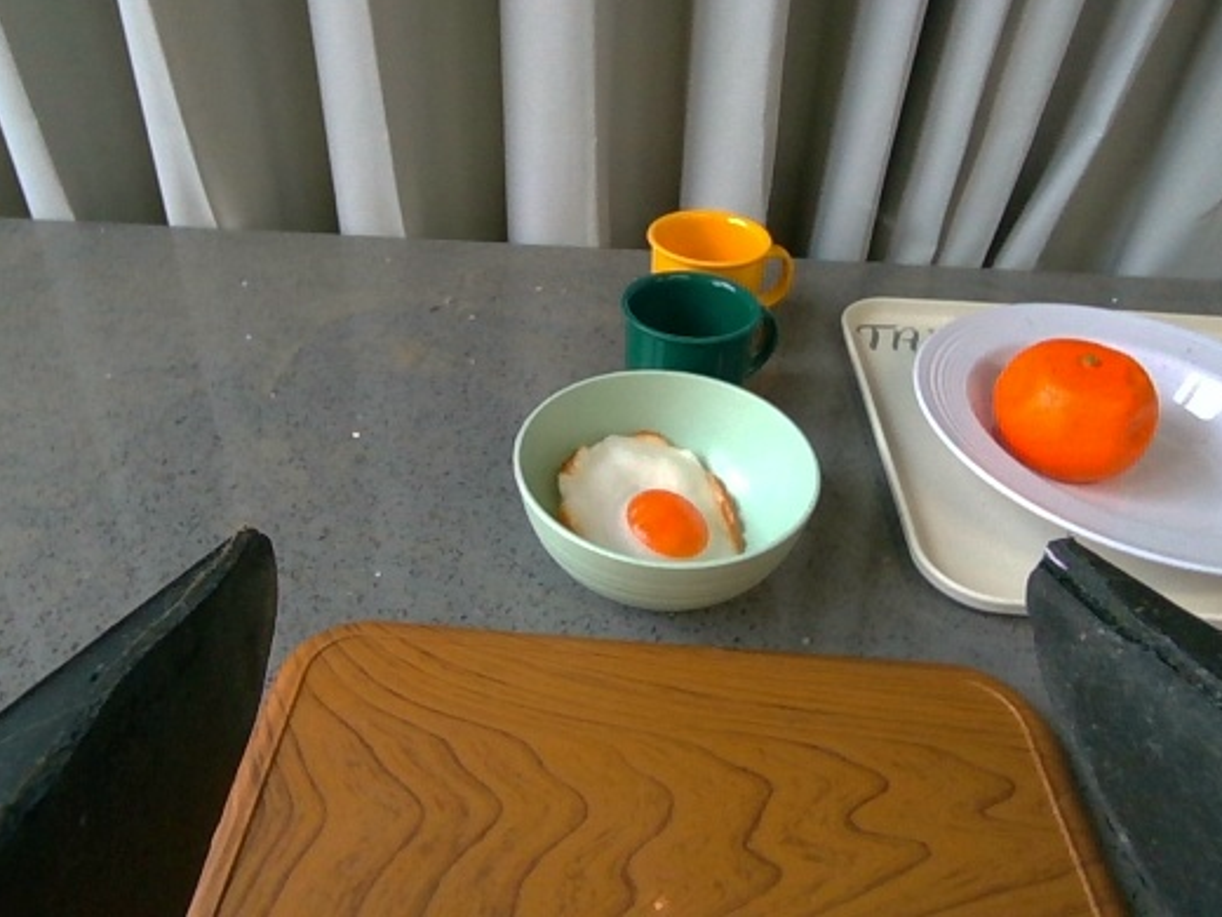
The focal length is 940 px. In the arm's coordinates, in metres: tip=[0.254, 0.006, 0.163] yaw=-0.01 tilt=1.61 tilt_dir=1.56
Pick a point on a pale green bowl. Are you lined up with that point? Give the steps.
Pale green bowl: at (762, 457)
Going straight down, the gripper lands: below the picture
Error right in the picture ≈ 0.089 m
Error up in the picture ≈ 0.283 m
Picture right, in the arm's axes = (cos(yaw), sin(yaw)) = (cos(-0.01), sin(-0.01)) = (1.000, -0.010)
Picture up, in the arm's axes = (-sin(yaw), cos(yaw)) = (0.010, 1.000)
Move = error right × picture right + error up × picture up = 0.089 × (1.000, -0.010) + 0.283 × (0.010, 1.000) = (0.092, 0.282) m
Target = tip + move = (0.254, 0.006) + (0.092, 0.282) = (0.346, 0.288) m
Distance to move = √(0.092² + 0.282²) = 0.297 m
Lined up (within 0.02 m)? 0.297 ≥ 0.02, so no
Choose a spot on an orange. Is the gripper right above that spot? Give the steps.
Orange: at (1075, 400)
Going straight down, the gripper lands: below the picture
Error right in the picture ≈ 0.240 m
Error up in the picture ≈ 0.304 m
Picture right, in the arm's axes = (cos(yaw), sin(yaw)) = (cos(-0.01), sin(-0.01)) = (1.000, -0.010)
Picture up, in the arm's axes = (-sin(yaw), cos(yaw)) = (0.010, 1.000)
Move = error right × picture right + error up × picture up = 0.240 × (1.000, -0.010) + 0.304 × (0.010, 1.000) = (0.243, 0.302) m
Target = tip + move = (0.254, 0.006) + (0.243, 0.302) = (0.497, 0.308) m
Distance to move = √(0.243² + 0.302²) = 0.388 m
Lined up (within 0.02 m)? 0.388 ≥ 0.02, so no
